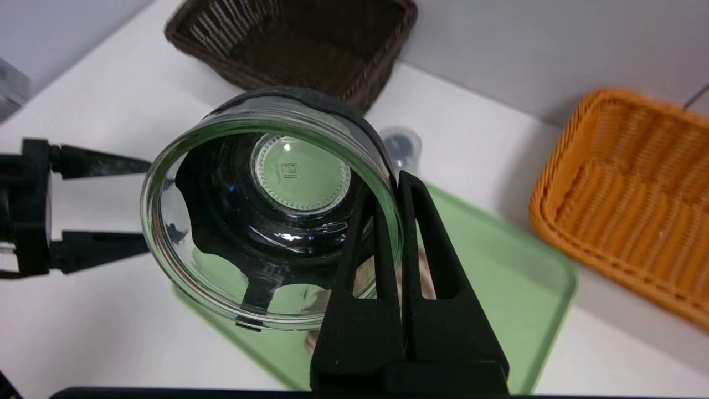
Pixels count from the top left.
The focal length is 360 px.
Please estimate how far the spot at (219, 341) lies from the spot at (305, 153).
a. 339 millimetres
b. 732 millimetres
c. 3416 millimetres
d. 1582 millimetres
a
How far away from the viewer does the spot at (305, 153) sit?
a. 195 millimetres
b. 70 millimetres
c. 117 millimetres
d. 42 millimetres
c
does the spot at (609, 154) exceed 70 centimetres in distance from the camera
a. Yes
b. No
b
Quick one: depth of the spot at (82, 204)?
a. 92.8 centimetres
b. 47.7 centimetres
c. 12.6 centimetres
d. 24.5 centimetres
b
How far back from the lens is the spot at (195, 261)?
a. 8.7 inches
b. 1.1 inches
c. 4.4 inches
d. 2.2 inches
c
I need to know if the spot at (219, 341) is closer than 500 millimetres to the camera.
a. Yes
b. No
a
